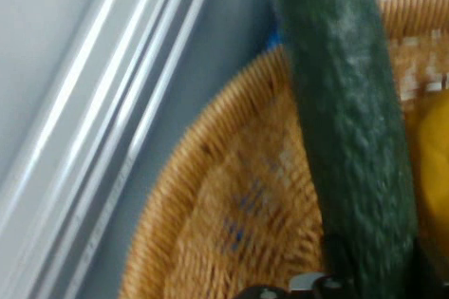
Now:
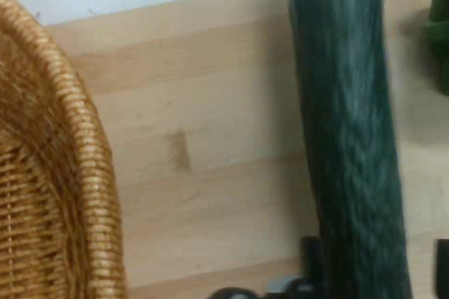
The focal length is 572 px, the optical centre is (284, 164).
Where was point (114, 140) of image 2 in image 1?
out of view
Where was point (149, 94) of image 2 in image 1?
out of view
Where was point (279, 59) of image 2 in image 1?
out of view
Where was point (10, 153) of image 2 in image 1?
out of view
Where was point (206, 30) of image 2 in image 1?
out of view
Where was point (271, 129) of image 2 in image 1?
out of view
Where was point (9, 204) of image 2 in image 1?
out of view
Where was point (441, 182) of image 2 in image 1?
out of view
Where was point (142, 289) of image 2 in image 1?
out of view
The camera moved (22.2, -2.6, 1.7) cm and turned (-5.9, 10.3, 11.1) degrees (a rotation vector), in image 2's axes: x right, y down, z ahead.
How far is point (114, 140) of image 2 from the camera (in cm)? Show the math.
Same point in image 1: out of view, so can't triangulate
Depth ≈ 26.7 cm
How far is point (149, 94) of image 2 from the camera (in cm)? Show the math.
Same point in image 1: out of view, so can't triangulate
Depth ≈ 27.1 cm
